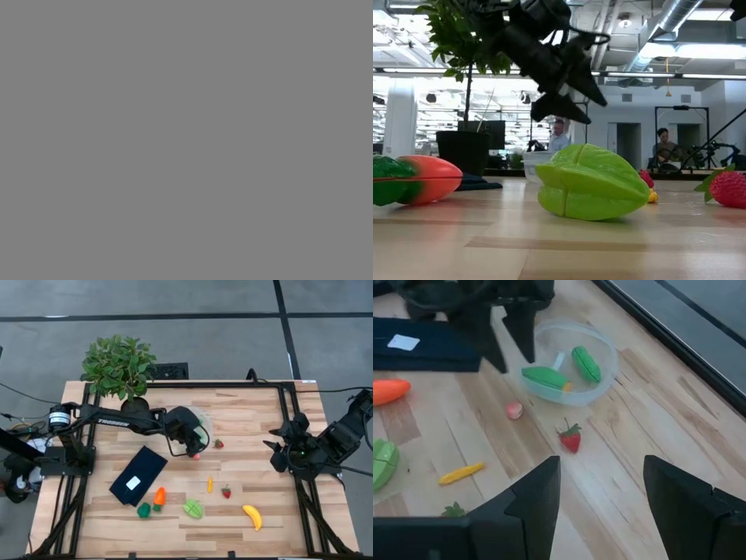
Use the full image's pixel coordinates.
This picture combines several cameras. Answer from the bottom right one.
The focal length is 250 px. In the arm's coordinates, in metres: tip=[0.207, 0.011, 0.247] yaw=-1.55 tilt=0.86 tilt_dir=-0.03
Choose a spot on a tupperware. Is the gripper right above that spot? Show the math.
Tupperware: at (566, 361)
Spot straight below the gripper: (574, 528)
Offset right in the picture ≈ -0.019 m
Offset up in the picture ≈ 0.302 m
Picture right, in the arm's axes = (cos(yaw), sin(yaw)) = (cos(-1.55), sin(-1.55)) = (0.021, -1.000)
Picture up, in the arm's axes = (-sin(yaw), cos(yaw)) = (1.000, 0.021)
Move = offset right × picture right + offset up × picture up = -0.019 × (0.021, -1.000) + 0.302 × (1.000, 0.021) = (0.302, 0.025) m
Goal = tip + move = (0.207, 0.011) + (0.302, 0.025) = (0.509, 0.036) m
Distance to move = √(0.302² + 0.025²) = 0.303 m
Lined up (within 0.02 m)? 0.303 ≥ 0.02, so no
